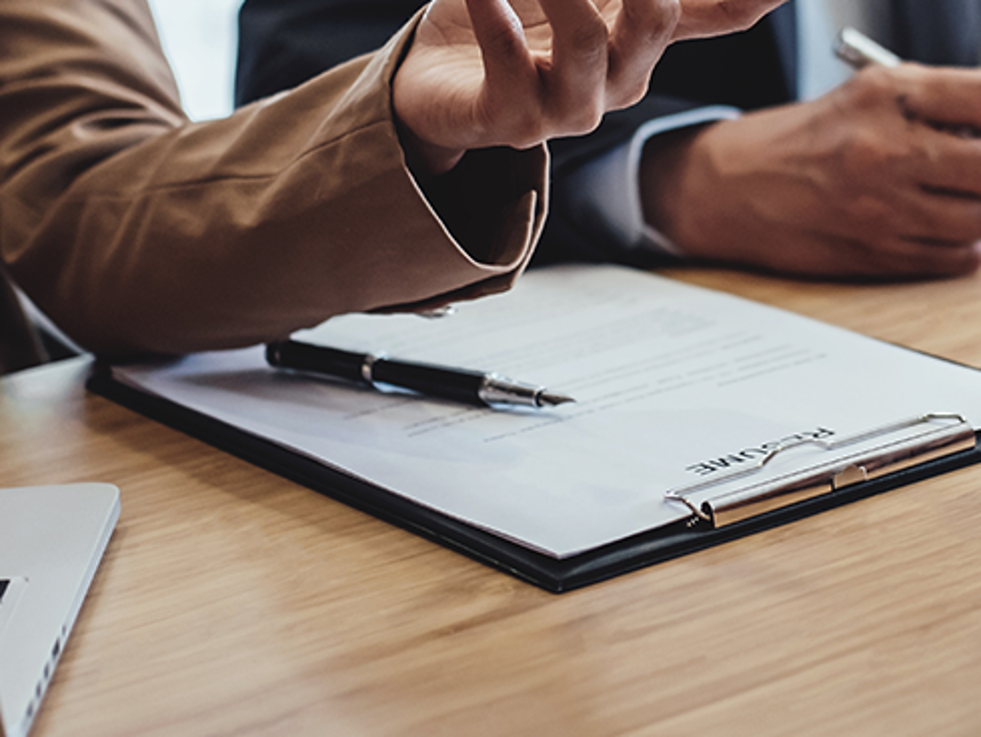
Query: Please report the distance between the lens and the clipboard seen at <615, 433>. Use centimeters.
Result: 84.2 centimeters
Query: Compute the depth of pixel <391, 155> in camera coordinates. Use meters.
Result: 0.886 meters
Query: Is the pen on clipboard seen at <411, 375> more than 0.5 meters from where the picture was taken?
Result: yes
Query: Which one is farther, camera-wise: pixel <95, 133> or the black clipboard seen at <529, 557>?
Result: pixel <95, 133>
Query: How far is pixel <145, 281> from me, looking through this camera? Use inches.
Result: 37.9 inches
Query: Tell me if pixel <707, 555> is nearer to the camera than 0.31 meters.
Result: no
